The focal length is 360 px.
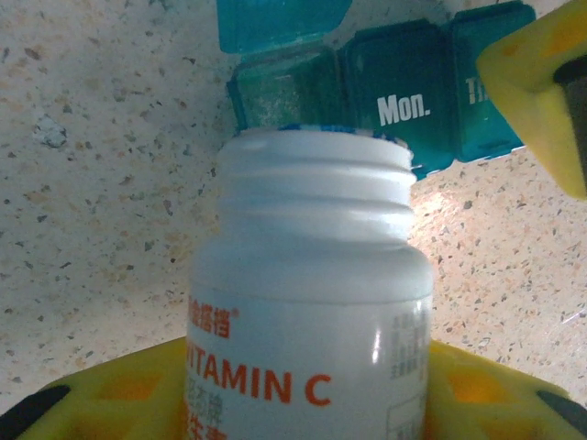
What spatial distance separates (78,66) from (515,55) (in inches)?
4.24

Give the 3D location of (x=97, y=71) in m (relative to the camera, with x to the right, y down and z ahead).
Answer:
(-0.053, -0.040, 0.096)

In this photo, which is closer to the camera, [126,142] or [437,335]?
[126,142]

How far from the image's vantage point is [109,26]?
0.094 m

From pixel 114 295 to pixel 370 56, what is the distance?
0.334ft

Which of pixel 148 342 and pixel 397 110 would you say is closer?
pixel 397 110

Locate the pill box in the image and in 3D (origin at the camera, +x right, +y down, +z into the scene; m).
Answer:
[394, 92], at (0.026, -0.033, 0.092)

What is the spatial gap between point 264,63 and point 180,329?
0.087 m

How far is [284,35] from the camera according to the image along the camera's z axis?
0.271 feet

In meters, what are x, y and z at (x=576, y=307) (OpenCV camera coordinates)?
(0.126, 0.039, 0.158)

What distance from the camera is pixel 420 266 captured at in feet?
0.193

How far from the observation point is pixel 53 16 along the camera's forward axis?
0.298 ft

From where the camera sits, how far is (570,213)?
0.474 ft

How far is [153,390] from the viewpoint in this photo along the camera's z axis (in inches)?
2.58

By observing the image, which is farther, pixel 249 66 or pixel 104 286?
pixel 104 286

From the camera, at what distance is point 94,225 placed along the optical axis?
105 mm

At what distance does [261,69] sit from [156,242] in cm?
6.0

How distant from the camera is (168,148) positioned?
0.343ft
